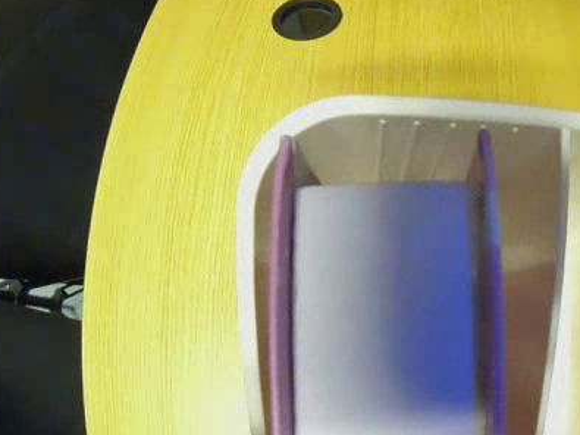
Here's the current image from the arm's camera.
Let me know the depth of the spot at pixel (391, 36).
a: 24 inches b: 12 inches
b
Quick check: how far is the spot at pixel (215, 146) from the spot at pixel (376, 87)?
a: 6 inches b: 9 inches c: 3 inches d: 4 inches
d
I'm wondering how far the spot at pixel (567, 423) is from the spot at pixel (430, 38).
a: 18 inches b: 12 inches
b
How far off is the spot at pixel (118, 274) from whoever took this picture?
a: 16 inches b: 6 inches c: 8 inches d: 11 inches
d
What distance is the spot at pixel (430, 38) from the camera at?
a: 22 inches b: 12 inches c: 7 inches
b
